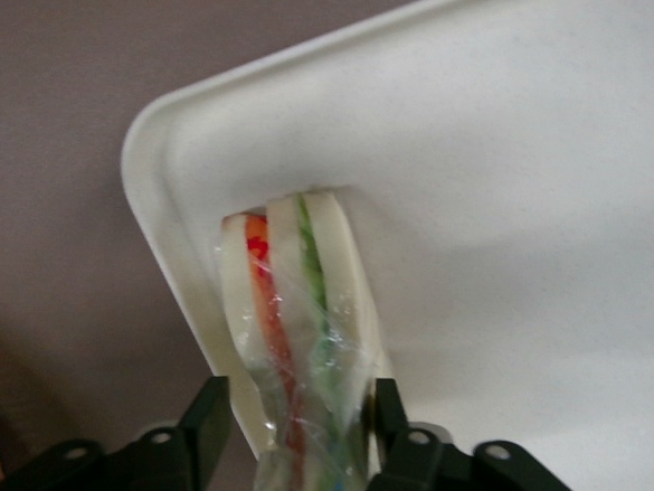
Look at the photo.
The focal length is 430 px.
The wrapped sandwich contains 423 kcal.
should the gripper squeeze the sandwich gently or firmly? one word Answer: Gently
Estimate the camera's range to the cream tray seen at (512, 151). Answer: 15.5 cm
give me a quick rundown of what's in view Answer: A sandwich in clear plastic wrap, with red and green filling layers, sits between two black gripper fingers. Behind it is a pale tray with a rounded corner and a raised rim. The rest of the tray in view looks empty.
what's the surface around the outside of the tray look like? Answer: Plain brownish-grey surface
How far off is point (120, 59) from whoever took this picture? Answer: 16.8 cm
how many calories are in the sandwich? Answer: The sandwich contains 423 kcal.
